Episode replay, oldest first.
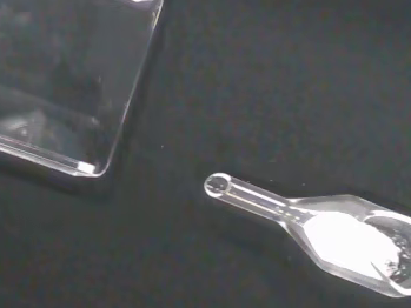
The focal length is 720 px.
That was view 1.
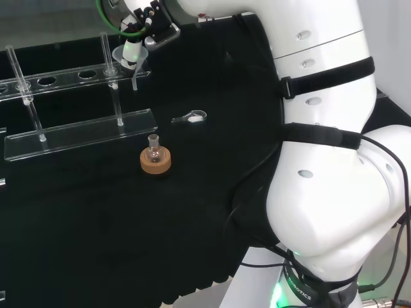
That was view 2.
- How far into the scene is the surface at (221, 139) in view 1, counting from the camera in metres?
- 0.331 m.
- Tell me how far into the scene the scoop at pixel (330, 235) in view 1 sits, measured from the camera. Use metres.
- 0.326 m.
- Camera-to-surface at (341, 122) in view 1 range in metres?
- 0.349 m.
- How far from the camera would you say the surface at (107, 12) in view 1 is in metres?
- 0.333 m.
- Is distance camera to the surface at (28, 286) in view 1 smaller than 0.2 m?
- Nope.
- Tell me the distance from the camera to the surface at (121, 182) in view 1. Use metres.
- 0.314 m.
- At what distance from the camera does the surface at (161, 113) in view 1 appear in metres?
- 0.327 m.
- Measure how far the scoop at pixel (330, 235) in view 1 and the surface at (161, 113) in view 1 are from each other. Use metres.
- 0.094 m.
